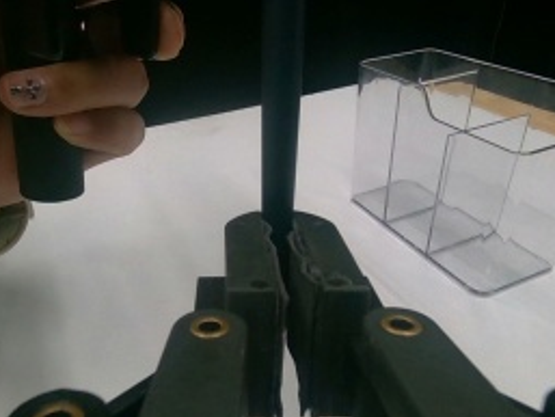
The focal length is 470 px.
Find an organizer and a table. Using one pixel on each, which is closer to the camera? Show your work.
Organizer: at (478, 167), depth ≈ 23.0 cm
Table: at (134, 256), depth ≈ 31.2 cm
Depths: 23.0 < 31.2
Closer: organizer
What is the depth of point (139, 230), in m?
0.338
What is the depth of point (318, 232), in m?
0.099
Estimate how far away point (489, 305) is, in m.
0.252
